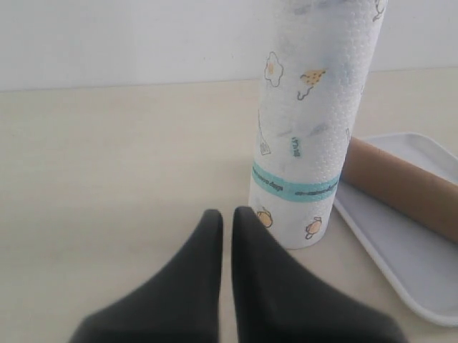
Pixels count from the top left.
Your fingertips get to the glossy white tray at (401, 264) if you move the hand 6.2 in right, 5.3 in down and 6.6 in forward.
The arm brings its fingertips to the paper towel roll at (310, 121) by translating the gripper 2.4 in right, 0.1 in up and 6.1 in forward.
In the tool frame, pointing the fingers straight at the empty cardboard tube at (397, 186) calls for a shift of 6.8 in right and 3.4 in down.
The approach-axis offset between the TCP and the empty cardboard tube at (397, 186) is 9.0 in.
